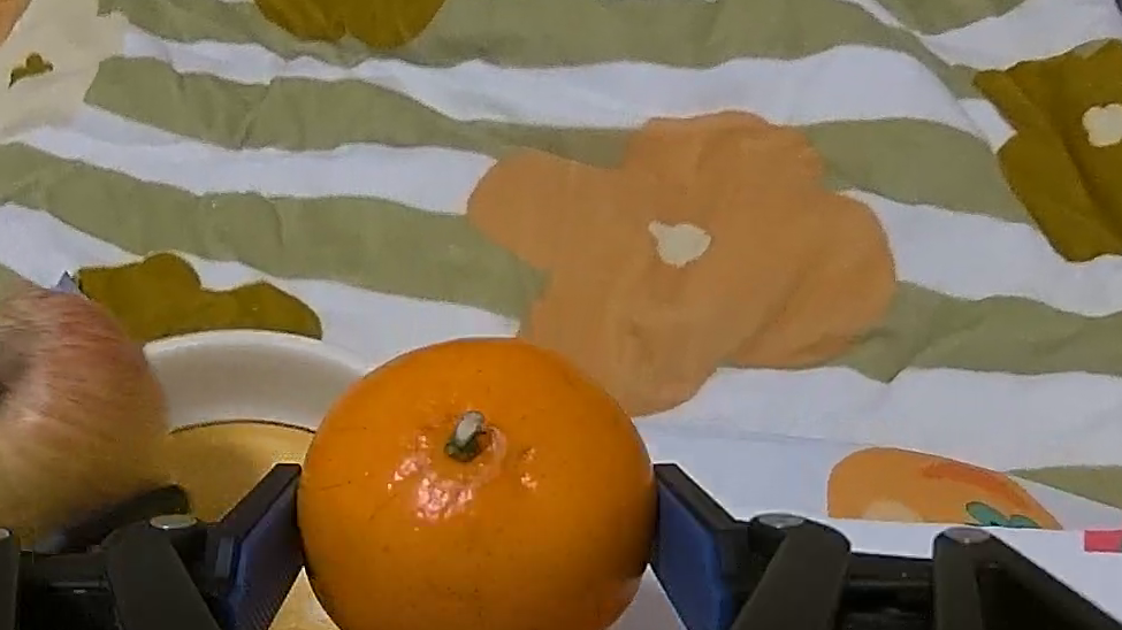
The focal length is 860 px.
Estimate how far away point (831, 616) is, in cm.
7.3
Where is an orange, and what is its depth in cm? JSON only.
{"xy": [478, 485], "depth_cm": 11.1}
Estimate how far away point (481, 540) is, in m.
0.11
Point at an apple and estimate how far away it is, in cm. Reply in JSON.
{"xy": [43, 423], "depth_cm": 18.2}
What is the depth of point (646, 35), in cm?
64.9
